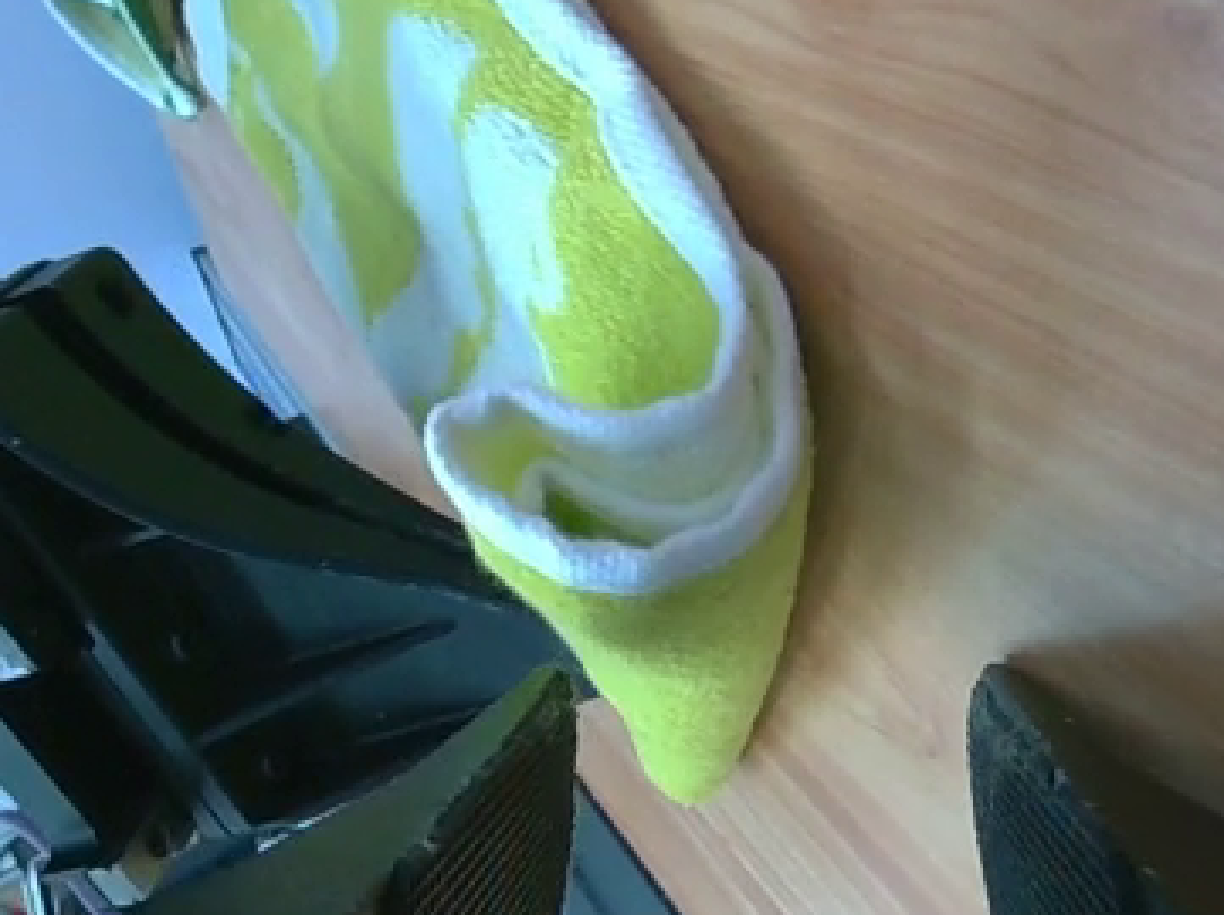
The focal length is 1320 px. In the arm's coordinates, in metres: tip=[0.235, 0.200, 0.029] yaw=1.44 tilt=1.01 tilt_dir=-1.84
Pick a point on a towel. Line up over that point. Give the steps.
Towel: at (510, 211)
Spot straight below the gripper: (925, 631)
Error right in the picture ≈ -0.067 m
Error up in the picture ≈ 0.031 m
Picture right, in the arm's axes = (cos(yaw), sin(yaw)) = (cos(1.44), sin(1.44)) = (0.130, 0.991)
Picture up, in the arm's axes = (-sin(yaw), cos(yaw)) = (-0.991, 0.130)
Move = error right * picture right + error up * picture up = -0.067 * (0.130, 0.991) + 0.031 * (-0.991, 0.130) = (-0.039, -0.062) m
Target = tip + move = (0.235, 0.200) + (-0.039, -0.062) = (0.196, 0.138) m
Length of the move = sqrt((-0.039)^2 + (-0.062)^2) = 0.073 m
Lined up before moving (within 0.02 m)? 0.073 >= 0.02, so no
